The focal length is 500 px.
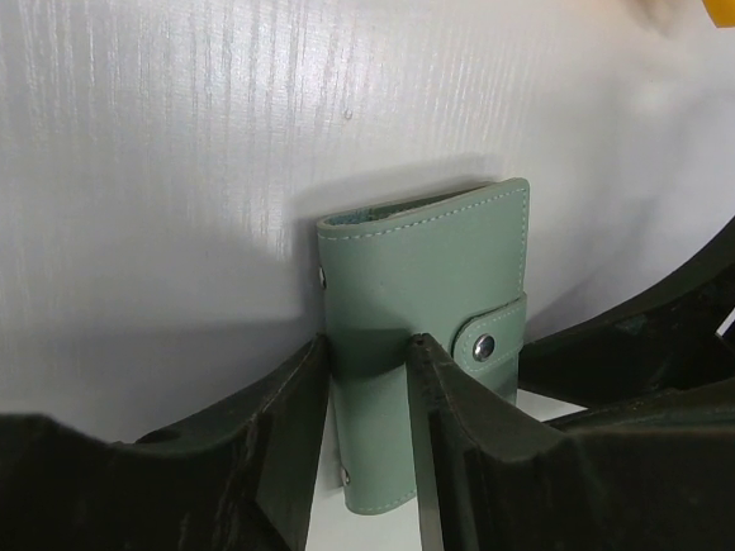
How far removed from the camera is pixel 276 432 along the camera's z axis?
93mm

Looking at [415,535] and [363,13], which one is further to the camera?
[415,535]

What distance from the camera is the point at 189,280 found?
12.2 cm

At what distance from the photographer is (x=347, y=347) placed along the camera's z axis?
142 mm

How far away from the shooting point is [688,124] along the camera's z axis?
251 millimetres

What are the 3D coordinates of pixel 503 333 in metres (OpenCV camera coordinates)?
(0.048, 0.020, 0.171)

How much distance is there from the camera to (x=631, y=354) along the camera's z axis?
195 mm

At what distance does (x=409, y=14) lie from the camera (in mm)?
136

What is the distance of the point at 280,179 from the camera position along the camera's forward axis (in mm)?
129

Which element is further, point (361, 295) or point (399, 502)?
point (399, 502)

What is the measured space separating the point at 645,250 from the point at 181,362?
24.3cm

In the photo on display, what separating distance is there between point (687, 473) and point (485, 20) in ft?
0.501

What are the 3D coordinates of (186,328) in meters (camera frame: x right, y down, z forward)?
(-0.045, 0.013, 0.126)

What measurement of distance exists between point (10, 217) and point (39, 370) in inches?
1.34

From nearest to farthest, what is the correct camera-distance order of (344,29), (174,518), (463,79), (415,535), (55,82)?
1. (174,518)
2. (55,82)
3. (344,29)
4. (463,79)
5. (415,535)

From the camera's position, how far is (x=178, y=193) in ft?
0.377

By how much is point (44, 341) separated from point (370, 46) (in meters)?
0.106

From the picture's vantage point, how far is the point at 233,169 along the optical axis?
121 mm

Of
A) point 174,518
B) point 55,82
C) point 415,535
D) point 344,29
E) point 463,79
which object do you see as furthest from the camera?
point 415,535

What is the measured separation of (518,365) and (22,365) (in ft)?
0.536

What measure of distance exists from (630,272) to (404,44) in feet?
0.623

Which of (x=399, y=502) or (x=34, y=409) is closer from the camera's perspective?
(x=34, y=409)

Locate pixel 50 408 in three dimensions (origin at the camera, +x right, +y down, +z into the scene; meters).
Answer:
(-0.072, 0.030, 0.112)
